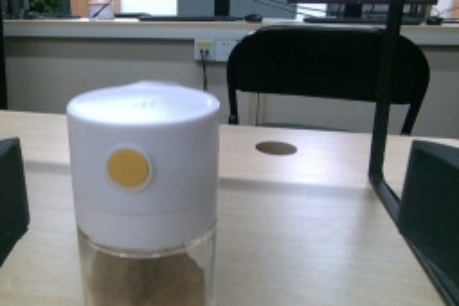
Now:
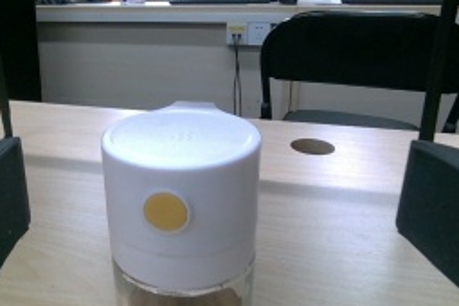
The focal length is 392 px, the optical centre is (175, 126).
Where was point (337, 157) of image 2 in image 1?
[299, 157]
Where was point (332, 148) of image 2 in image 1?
[294, 149]
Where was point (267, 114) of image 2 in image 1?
[234, 123]
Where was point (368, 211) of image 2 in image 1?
[328, 203]
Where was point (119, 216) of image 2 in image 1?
[83, 178]
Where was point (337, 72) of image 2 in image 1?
[300, 84]
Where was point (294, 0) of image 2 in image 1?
[259, 19]
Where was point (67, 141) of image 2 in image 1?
[33, 145]
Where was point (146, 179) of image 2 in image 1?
[109, 135]
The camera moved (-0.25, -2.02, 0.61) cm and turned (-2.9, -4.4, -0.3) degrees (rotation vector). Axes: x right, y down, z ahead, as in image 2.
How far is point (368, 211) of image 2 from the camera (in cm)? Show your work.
Same point in image 1: (328, 203)
Lens distortion: small
Without the rotation = (328, 203) rotated by (2.9, 4.4, 0.3) degrees = (362, 186)
Parallax in y = 186 − 211 = -25 px
Pixels from centre = 186 − 126 = 60 px
Depth = (focal length × move down − pixels from centre × move ahead) / parallax = (392 × (-2.02) − 60 × 0.61) / (-25) = (-791.84 − 36.6) / (-25) = -828.44 / (-25) = 33.1 cm
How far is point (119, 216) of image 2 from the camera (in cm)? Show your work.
Same point in image 1: (83, 178)
Lens distortion: small
Without the rotation = (83, 178) rotated by (2.9, 4.4, 0.3) degrees = (114, 157)
Parallax in y = 157 − 216 = -59 px
Pixels from centre = 157 − 126 = 31 px
Depth = (focal length × move down − pixels from centre × move ahead) / parallax = (392 × (-2.02) − 31 × 0.61) / (-59) = (-791.84 − 18.91) / (-59) = -810.75 / (-59) = 13.7 cm
